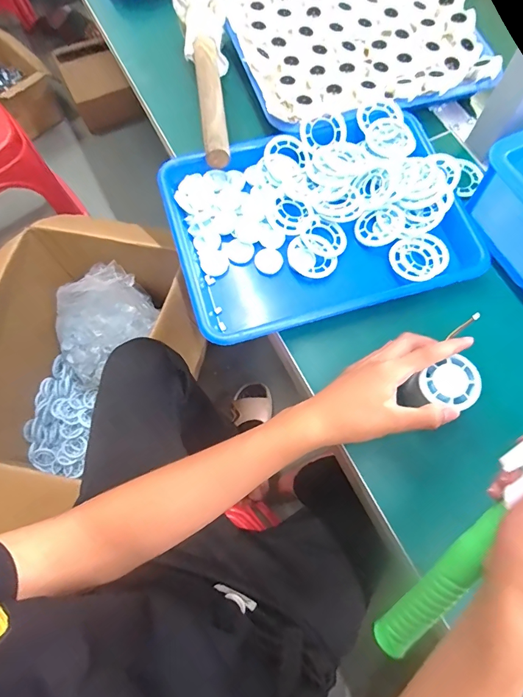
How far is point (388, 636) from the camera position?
325 mm

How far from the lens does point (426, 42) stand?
567 millimetres

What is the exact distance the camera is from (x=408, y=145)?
1.674 ft

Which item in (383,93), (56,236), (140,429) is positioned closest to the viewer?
(383,93)

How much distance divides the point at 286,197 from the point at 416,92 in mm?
228

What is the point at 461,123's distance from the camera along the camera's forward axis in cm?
56.2

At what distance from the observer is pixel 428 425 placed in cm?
34.2

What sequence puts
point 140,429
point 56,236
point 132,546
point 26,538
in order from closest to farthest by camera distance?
point 26,538 → point 132,546 → point 140,429 → point 56,236

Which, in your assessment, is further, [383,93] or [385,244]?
[383,93]

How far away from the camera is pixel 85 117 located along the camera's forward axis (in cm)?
143.2

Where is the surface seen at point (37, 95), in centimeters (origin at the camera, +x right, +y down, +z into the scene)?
(-72.9, -81.8, 138.1)

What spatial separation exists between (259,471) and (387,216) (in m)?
0.331

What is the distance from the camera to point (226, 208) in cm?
49.5

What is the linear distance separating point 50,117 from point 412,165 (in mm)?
1398

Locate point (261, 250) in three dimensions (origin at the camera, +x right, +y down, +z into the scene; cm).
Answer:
(0.1, -11.2, 47.3)

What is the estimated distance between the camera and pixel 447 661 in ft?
0.815

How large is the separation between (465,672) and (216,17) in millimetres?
740

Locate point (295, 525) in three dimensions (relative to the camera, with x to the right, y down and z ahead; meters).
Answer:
(0.049, 0.259, 0.562)

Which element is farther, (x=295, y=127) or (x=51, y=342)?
(x=51, y=342)

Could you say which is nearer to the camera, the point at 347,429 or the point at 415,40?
the point at 347,429

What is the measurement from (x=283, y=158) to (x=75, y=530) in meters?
0.464

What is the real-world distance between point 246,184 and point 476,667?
50.7 centimetres

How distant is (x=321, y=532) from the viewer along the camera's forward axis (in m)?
0.557
